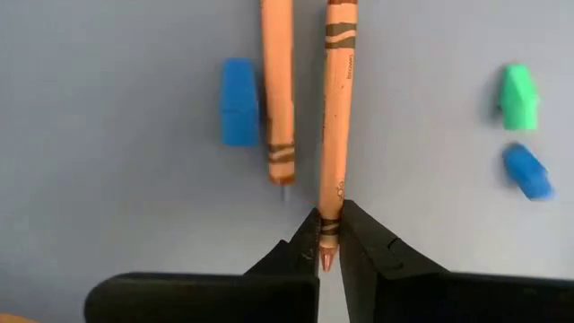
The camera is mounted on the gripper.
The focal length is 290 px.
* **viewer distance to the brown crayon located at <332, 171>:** 94 millimeters
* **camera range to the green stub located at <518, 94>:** 110 millimeters
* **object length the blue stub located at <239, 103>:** 27 millimeters
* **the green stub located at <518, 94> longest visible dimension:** 25 millimeters
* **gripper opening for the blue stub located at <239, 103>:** 11 millimeters
